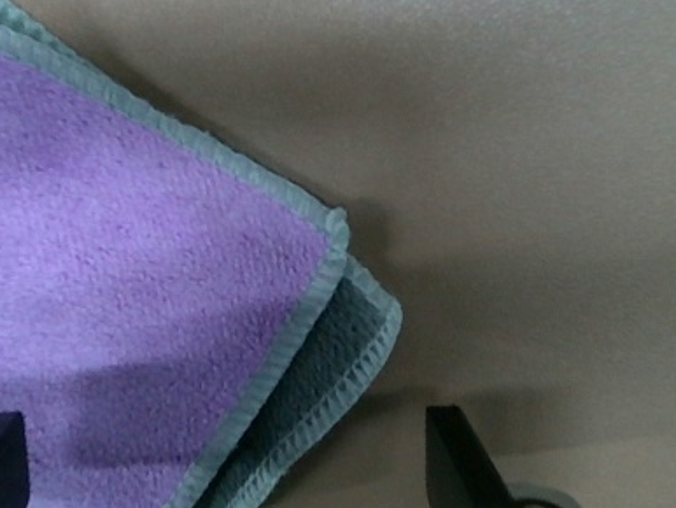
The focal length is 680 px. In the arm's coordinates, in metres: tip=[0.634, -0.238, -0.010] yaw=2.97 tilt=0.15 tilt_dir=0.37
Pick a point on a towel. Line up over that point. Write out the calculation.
Towel: pixel (62, 272)
Where the gripper would land: (229, 417)
Error right in the picture ≈ -0.038 m
Error up in the picture ≈ 0.038 m
Picture right, in the arm's axes = (cos(yaw), sin(yaw)) = (cos(2.97), sin(2.97)) = (-0.985, 0.171)
Picture up, in the arm's axes = (-sin(yaw), cos(yaw)) = (-0.171, -0.985)
Move = error right * picture right + error up * picture up = -0.038 * (-0.985, 0.171) + 0.038 * (-0.171, -0.985) = (0.031, -0.044) m
Goal = tip + move = (0.634, -0.238) + (0.031, -0.044) = (0.665, -0.282) m
Distance to move = sqrt(0.031^2 + (-0.044)^2) = 0.054 m
Lined up before moving (within 0.02 m)? 0.054 >= 0.02, so no
